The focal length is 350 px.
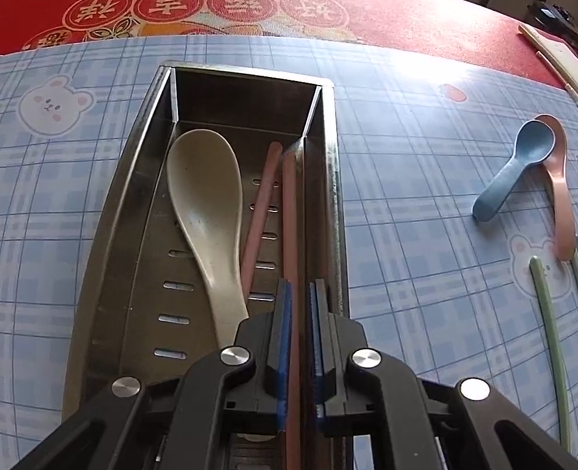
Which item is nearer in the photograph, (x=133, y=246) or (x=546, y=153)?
(x=133, y=246)

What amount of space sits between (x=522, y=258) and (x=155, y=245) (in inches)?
8.80

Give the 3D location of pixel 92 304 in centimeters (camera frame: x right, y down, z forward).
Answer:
(-6.8, 2.5, 10.7)

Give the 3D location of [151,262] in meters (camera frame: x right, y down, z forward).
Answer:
(-0.065, 0.014, 0.159)

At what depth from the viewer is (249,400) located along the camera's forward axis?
7.3 cm

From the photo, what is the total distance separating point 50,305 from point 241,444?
0.351 feet

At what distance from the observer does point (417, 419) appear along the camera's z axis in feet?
0.202

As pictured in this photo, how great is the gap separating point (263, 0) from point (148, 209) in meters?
0.255

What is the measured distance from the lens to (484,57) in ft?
1.083

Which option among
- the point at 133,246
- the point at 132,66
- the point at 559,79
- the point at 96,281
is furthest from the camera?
the point at 559,79

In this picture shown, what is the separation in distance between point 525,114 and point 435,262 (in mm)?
232

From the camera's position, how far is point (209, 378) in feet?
0.243

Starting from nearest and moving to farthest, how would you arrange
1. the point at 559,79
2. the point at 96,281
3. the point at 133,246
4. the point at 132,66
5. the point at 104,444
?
the point at 104,444 < the point at 96,281 < the point at 133,246 < the point at 132,66 < the point at 559,79

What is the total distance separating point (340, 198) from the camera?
0.146 metres

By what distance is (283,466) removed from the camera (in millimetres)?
127

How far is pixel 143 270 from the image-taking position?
0.156 metres

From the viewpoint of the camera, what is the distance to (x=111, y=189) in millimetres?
129

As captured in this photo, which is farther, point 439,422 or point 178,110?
point 178,110

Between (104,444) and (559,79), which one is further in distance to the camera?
(559,79)

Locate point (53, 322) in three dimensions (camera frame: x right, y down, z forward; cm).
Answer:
(-11.0, 4.4, 13.6)

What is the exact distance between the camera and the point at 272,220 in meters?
0.181

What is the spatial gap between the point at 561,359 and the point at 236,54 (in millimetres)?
314

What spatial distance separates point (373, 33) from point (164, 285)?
296 mm
